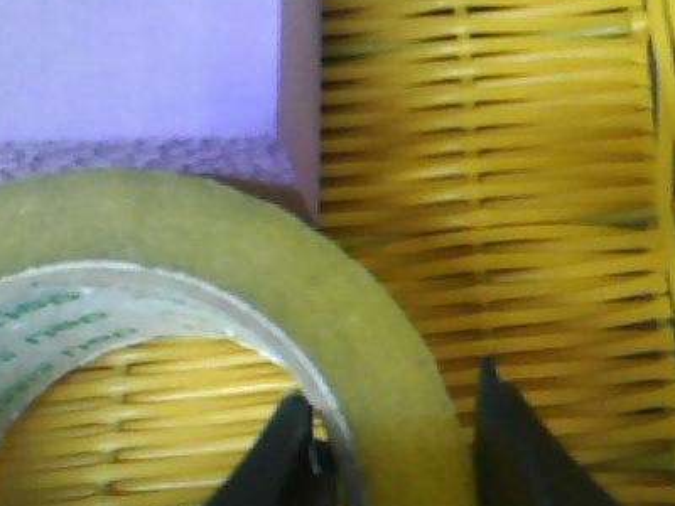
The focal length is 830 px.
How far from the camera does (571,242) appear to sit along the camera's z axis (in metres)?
0.167

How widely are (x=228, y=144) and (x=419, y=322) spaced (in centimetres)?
6.4

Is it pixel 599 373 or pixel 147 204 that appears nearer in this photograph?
pixel 147 204

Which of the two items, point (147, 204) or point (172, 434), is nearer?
point (147, 204)

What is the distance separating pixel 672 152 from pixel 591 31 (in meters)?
0.034

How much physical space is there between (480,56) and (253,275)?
9.5cm

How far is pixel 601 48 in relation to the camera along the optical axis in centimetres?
17.5

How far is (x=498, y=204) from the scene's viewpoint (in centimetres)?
17.3

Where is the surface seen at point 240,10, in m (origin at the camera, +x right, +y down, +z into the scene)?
(-0.014, -0.035, 0.122)

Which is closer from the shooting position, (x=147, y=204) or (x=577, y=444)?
(x=147, y=204)

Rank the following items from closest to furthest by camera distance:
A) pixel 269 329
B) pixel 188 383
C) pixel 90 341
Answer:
pixel 269 329 → pixel 90 341 → pixel 188 383

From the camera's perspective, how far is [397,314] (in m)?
0.109

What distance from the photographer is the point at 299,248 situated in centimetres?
11.1

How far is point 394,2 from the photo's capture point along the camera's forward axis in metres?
0.185

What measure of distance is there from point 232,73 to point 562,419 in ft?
0.301

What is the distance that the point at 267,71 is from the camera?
119mm

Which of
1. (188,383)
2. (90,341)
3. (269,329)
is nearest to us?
(269,329)

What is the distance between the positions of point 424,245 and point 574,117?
42mm

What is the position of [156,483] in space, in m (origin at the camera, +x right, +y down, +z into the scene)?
(-0.035, 0.045, 0.168)

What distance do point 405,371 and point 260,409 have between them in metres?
0.068

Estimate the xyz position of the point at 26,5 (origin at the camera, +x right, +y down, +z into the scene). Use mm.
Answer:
(-45, -36, 124)

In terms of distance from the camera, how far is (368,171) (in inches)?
6.96

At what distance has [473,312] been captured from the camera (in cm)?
16.9
